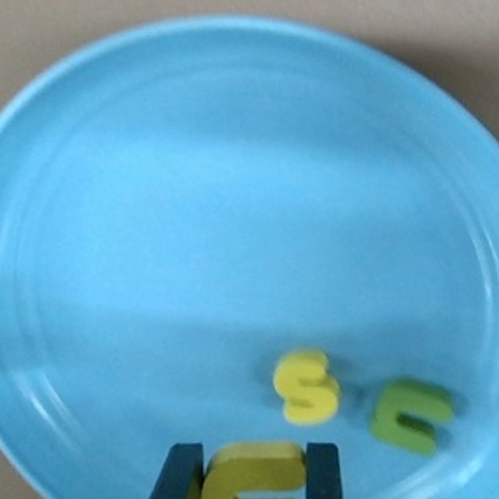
Depth of the blue plate from the viewer? (in centimetres) Leave out the unit. -> 22.1
Camera-to-dark green letter range? (in centimetres) Leave out the unit. -> 23.3
Looking at the picture, what's the actual width of the dark green letter? (in centimetres) Leave out the unit. -> 2.5
